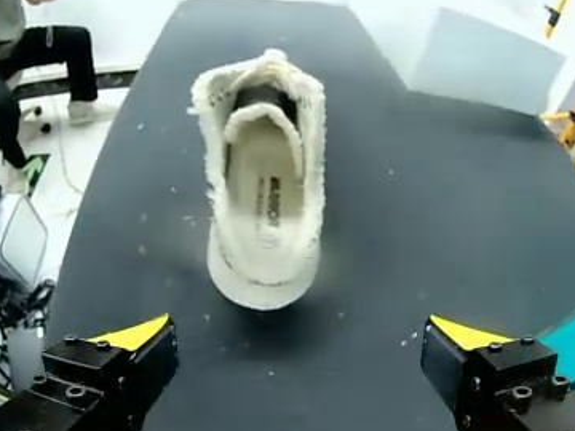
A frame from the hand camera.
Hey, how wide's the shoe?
7.7 cm.
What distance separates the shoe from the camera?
26.6 cm.
